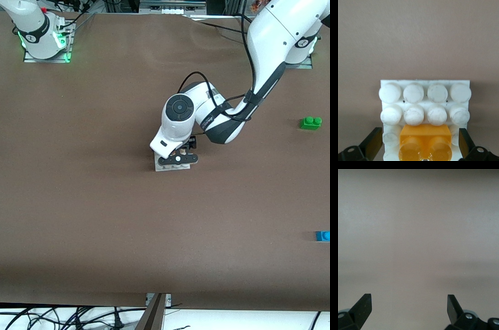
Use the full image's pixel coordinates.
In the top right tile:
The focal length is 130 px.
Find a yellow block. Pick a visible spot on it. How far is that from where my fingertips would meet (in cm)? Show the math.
Where the fingertips would meet: at (421, 131), depth: about 16.4 cm
Yellow block: at (425, 142), depth: about 15.6 cm
Forward = object depth - fingertip depth = 15.6 - 16.4 = -0.8 cm
Right of the fingertips: about 0.6 cm
Down from the fingertips: about 1.1 cm
Straight-line distance = sqrt(forward^2 + right^2 + down^2) = sqrt((-0.8)^2 + 0.6^2 + 1.1^2) = 1.5 cm
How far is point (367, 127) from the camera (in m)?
0.206
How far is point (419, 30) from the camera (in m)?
0.182
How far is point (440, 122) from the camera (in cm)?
17.5
